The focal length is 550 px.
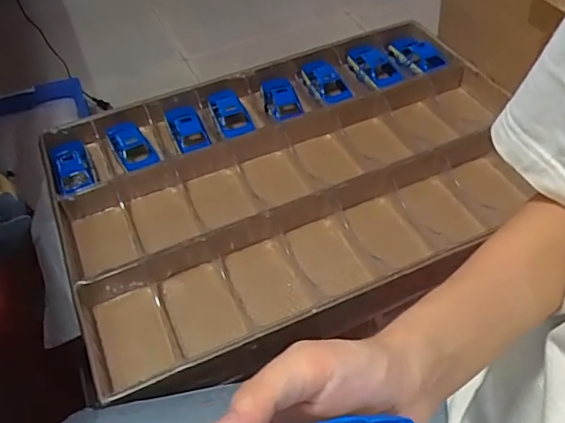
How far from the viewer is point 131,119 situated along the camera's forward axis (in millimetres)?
841

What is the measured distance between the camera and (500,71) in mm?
826

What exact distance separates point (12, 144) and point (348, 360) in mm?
1424

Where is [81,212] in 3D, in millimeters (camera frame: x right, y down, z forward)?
(-269, 2, 742)

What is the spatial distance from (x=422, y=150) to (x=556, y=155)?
0.415 meters

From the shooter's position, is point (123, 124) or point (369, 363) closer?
point (369, 363)

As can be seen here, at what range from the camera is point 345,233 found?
2.200 ft

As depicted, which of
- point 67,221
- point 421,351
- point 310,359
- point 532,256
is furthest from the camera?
point 67,221

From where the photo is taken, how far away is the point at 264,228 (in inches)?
27.21

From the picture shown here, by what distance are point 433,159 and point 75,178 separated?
0.489 metres

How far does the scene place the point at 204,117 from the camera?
86.3 cm

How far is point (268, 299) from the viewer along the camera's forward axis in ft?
2.090

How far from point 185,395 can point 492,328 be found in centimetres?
31.3

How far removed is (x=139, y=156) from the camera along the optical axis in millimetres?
812

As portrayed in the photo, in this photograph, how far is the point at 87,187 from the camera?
72.5 centimetres

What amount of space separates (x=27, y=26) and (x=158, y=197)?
1.069 m

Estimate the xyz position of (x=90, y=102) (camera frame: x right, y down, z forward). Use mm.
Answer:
(-553, -315, 1599)

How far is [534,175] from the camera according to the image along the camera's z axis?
0.341 meters

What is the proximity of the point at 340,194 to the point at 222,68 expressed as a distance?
1355mm

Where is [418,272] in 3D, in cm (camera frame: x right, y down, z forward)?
(14.9, 6.7, 61.0)

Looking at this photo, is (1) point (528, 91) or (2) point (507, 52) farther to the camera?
(2) point (507, 52)

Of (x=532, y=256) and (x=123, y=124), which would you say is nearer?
(x=532, y=256)

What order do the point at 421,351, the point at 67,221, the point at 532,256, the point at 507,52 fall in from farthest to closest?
the point at 507,52 → the point at 67,221 → the point at 532,256 → the point at 421,351
